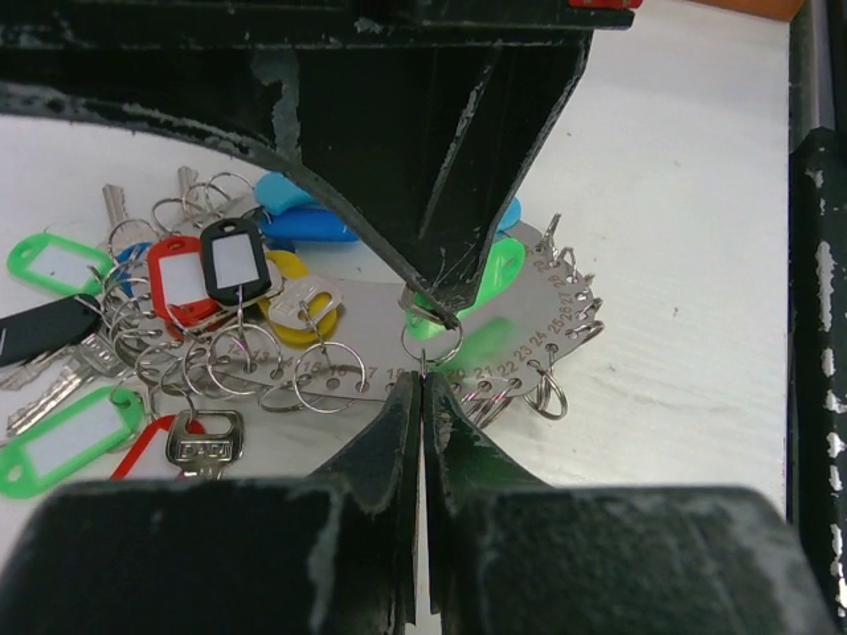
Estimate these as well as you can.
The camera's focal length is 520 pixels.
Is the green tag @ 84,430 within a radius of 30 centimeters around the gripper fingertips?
Yes

